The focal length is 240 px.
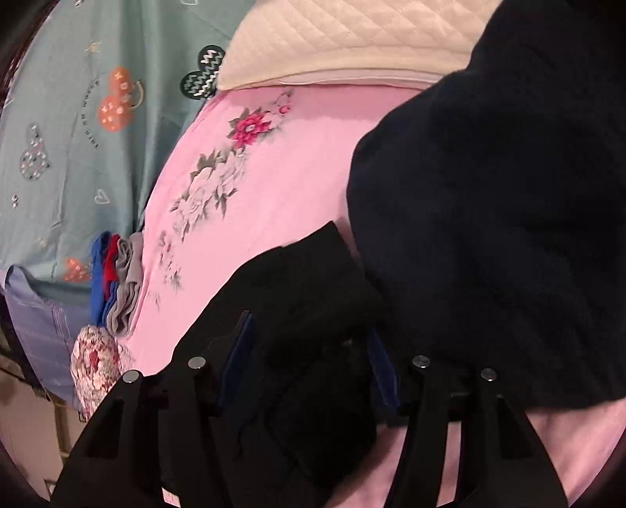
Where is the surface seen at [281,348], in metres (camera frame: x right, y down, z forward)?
(-0.017, 0.055, 0.136)

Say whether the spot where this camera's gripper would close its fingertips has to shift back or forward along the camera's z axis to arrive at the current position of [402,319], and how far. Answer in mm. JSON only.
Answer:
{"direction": "back", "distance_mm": 22}

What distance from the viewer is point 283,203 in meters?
0.22

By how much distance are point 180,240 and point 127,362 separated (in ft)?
1.72

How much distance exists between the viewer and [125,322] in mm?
488

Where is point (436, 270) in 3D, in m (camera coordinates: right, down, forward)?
(0.055, 0.006, 0.094)

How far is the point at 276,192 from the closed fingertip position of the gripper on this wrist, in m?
0.15

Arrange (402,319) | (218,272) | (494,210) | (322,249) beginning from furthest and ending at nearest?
(218,272) → (322,249) → (402,319) → (494,210)

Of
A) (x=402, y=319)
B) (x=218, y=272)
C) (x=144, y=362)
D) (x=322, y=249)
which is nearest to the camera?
(x=402, y=319)

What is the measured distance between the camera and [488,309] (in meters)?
0.07

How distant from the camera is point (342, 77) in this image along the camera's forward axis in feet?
0.59

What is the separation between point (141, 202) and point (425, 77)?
2.192 feet

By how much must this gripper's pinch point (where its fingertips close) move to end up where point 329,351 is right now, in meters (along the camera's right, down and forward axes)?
(0.011, 0.019, 0.003)

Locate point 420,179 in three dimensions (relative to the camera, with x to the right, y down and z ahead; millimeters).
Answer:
(51, -35, 98)

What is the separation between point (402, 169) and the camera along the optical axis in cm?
10.6

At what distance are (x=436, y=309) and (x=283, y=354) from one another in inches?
3.54

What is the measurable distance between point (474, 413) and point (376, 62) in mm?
216

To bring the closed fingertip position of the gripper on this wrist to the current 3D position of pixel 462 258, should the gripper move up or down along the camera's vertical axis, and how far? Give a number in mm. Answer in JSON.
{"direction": "up", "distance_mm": 35}

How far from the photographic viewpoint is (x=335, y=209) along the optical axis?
18.3cm

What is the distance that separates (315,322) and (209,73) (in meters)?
0.59

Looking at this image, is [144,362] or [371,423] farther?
[144,362]

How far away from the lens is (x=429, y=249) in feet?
0.32

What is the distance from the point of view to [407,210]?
106mm

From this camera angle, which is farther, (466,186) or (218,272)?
(218,272)

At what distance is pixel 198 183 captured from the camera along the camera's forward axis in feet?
1.21

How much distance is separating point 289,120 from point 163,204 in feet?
1.13

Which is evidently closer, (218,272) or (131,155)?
(218,272)
